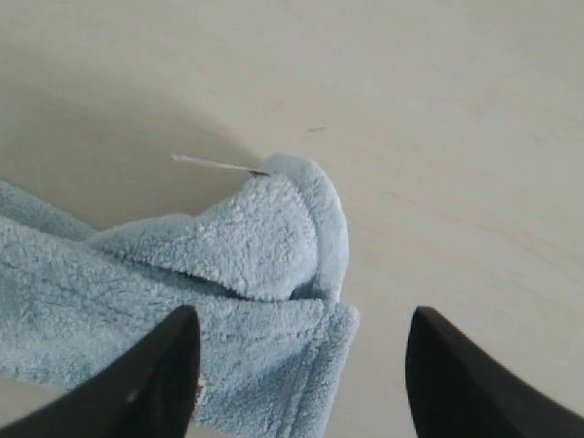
Question: Where is the thin white strip seen at [209, 163] left-right relative to the gripper fingers, and how far?
Answer: Left 2.1 in

Question: Along the approach axis, how far is the thin white strip seen at [209, 163] ahead of the jaws?
Answer: 6.4 in

Question: sideways offset the light-blue fluffy towel seen at [233, 291] vs gripper
Answer: Left 1.4 in

Question: Along the approach direction, how far must the gripper still advance to reach the light-blue fluffy towel seen at [233, 291]?
Answer: 4.1 in

